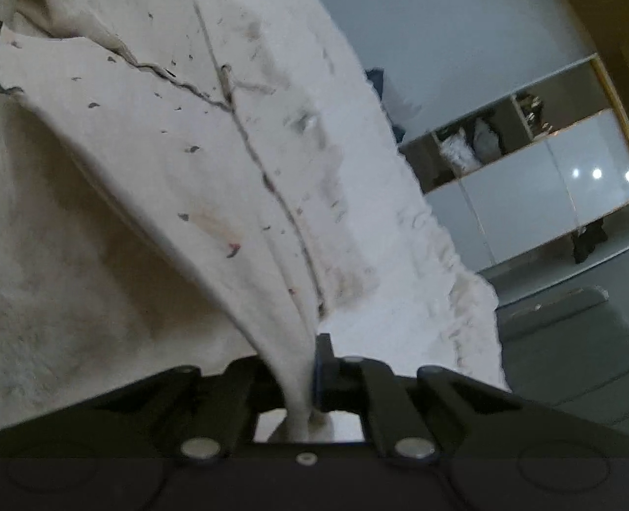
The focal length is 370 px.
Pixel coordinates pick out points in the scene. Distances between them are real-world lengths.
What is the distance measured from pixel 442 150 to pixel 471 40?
3.157 feet

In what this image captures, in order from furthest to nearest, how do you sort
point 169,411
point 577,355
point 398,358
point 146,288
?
point 577,355, point 398,358, point 146,288, point 169,411

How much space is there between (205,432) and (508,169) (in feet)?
8.389

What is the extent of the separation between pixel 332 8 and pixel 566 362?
9.518ft

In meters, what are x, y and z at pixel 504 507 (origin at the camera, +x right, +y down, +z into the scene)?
(0.028, 0.037, 0.039)

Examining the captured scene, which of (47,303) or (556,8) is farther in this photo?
(556,8)

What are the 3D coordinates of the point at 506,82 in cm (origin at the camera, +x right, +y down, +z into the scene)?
(141.9, -129.2, 222.4)

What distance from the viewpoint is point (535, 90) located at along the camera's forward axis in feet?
7.136

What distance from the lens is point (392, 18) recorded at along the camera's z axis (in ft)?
7.816

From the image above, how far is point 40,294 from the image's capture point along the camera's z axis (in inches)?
6.89

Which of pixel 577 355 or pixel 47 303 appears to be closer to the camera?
pixel 47 303

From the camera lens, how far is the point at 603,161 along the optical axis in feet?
6.152

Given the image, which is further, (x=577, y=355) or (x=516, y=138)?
(x=516, y=138)

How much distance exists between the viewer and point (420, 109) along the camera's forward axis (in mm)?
2451

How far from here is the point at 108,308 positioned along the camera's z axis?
0.218 m

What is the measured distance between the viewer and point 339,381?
3.82 inches

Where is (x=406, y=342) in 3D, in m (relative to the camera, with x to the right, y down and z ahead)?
(0.194, 0.182, 0.741)

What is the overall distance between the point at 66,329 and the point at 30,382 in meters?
0.044

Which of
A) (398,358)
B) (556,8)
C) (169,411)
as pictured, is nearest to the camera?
(169,411)

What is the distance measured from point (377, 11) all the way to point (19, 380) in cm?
309.0

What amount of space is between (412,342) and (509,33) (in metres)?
2.673

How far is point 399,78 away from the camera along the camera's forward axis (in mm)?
2459

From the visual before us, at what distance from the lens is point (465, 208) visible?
2.296 metres
